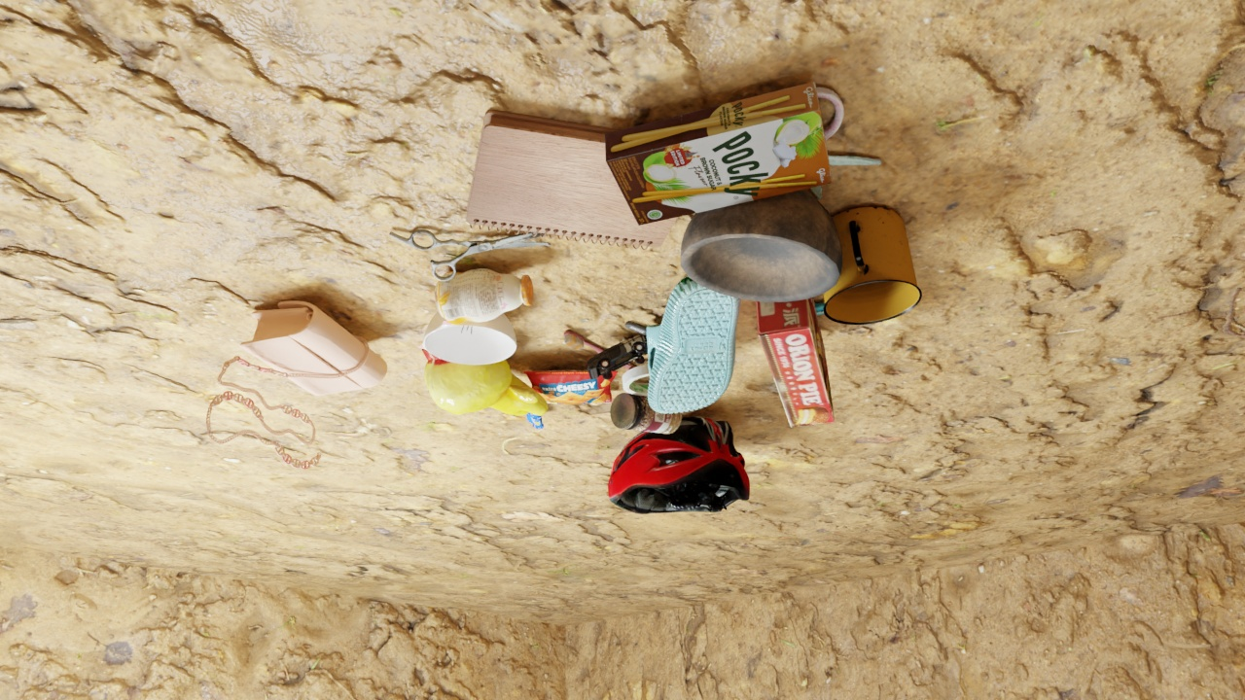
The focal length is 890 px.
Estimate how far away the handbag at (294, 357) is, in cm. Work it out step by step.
Endpoints: (318, 307), (215, 442)
Physical size ≈ 21.5 cm
Size in pixels = √((318 − 215)² + (442 − 307)²) = 170 px
Distance from the camera = focal length × physical size / size in pixels = 890 × 21.5 / 170 = 112.6 cm
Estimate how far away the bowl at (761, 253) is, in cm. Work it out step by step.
Endpoints: (680, 250), (842, 250)
Physical size ≈ 16.4 cm
Size in pixels = 842 − 680 = 162 px
Distance from the camera = focal length × physical size / size in pixels = 890 × 16.4 / 162 = 90.1 cm
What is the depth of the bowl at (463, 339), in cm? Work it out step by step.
Endpoints: (422, 340), (516, 341)
Physical size ≈ 11.8 cm
Size in pixels = √((516 − 422)² + (341 − 340)²) = 94 px
Distance from the camera = focal length × physical size / size in pixels = 890 × 11.8 / 94 = 111.7 cm
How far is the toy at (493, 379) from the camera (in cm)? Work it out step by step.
Endpoints: (425, 383), (544, 398)
Physical size ≈ 16.6 cm
Size in pixels = √((544 − 425)² + (398 − 383)²) = 120 px
Distance from the camera = focal length × physical size / size in pixels = 890 × 16.6 / 120 = 123.1 cm
